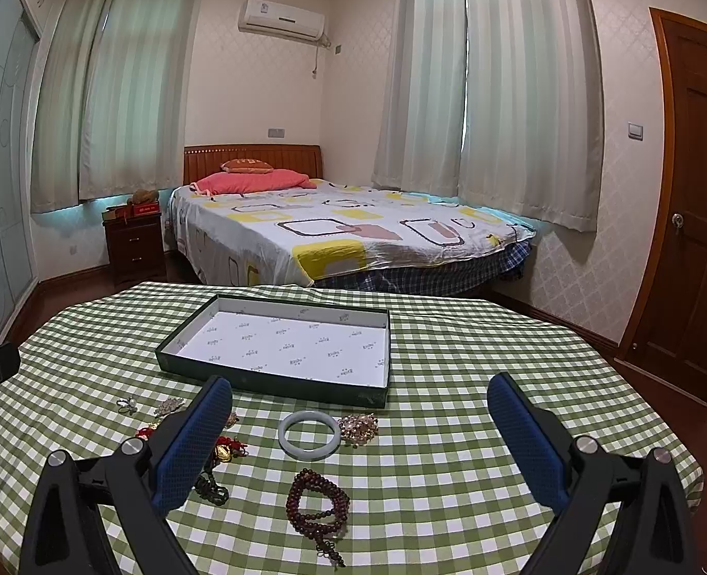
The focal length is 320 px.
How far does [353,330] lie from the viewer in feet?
1.768

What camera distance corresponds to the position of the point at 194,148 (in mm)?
2204

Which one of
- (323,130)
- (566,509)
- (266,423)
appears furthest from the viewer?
(323,130)

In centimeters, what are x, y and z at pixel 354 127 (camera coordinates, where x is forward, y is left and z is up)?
(256.5, -0.4, 142.4)

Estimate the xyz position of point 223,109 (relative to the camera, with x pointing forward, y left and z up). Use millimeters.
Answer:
(2274, 1138, 1554)

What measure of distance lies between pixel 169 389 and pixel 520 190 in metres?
1.751

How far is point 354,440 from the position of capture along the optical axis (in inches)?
12.38

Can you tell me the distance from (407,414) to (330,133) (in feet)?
9.780

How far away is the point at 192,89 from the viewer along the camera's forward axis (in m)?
2.018

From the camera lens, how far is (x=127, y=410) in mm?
307

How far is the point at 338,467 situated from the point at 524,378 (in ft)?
1.029

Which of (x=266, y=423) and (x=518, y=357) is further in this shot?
(x=518, y=357)

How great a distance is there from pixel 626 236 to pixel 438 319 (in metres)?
1.384

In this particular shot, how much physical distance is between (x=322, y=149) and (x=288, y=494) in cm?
315.6

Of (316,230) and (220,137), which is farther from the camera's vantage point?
(220,137)

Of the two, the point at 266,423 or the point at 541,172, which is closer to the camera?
the point at 266,423

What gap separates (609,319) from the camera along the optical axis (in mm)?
1292

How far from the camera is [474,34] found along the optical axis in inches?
55.72

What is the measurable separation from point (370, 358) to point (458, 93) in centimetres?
190.2

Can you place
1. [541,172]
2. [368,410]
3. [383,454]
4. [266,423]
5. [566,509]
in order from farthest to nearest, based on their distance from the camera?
[541,172] → [368,410] → [266,423] → [383,454] → [566,509]

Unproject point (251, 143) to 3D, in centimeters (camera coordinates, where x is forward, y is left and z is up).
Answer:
(255.5, 93.0, 130.1)

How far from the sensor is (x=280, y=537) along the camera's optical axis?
20.2 cm

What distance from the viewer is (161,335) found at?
0.479 meters
